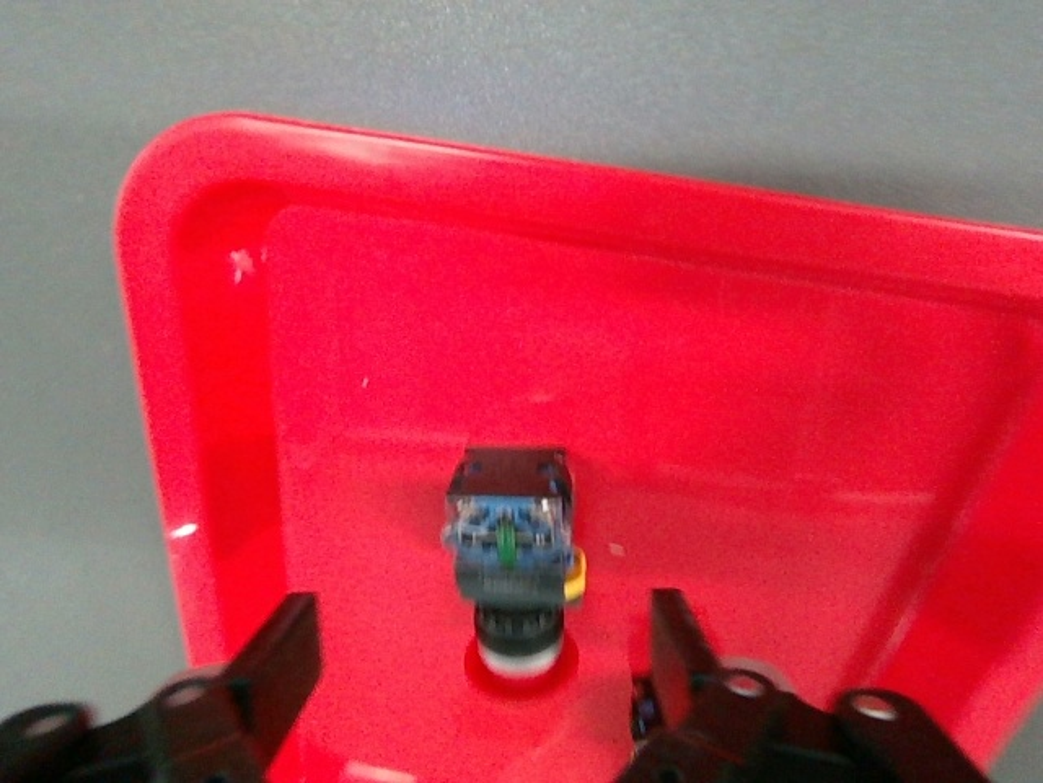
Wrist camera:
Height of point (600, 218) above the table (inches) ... 0.9
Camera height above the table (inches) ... 6.6
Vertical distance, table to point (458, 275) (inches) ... 0.0
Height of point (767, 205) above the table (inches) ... 1.0
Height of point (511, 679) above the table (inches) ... 1.1
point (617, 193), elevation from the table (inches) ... 1.0
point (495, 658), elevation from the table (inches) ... 1.2
